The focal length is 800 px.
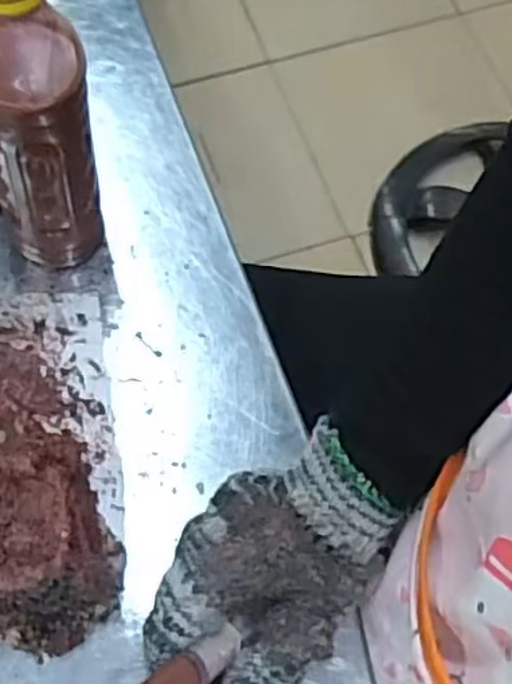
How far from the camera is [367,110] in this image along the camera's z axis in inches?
59.51

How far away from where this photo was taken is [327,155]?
1493 millimetres

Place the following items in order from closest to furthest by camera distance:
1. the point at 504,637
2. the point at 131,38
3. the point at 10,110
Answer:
the point at 504,637 < the point at 10,110 < the point at 131,38

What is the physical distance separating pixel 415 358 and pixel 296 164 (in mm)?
956

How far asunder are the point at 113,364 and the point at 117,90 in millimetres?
204

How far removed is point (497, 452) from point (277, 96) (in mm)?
1245

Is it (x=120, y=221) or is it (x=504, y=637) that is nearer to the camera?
(x=504, y=637)

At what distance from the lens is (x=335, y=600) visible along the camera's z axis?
0.37 metres

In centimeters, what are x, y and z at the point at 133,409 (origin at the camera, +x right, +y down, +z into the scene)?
(-7.1, 3.9, 45.7)

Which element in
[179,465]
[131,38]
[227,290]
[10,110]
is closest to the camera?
[10,110]

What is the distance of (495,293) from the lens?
56.5 centimetres

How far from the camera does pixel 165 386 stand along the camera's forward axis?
1.530 feet

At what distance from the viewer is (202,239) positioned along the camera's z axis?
19.86 inches

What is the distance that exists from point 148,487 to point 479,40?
1.36 metres

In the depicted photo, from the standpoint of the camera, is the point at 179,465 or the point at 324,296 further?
the point at 324,296

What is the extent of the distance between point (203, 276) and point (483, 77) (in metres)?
1.22

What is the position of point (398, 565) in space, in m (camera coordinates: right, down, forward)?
(0.068, 0.108, 0.397)

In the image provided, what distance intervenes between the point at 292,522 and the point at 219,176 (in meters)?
1.13

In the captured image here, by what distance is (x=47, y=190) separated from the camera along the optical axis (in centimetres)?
41.2

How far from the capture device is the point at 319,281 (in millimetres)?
584

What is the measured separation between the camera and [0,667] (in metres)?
0.40

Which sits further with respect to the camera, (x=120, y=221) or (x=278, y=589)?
(x=120, y=221)

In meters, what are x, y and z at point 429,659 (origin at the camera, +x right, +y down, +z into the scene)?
(0.072, 0.134, 0.348)
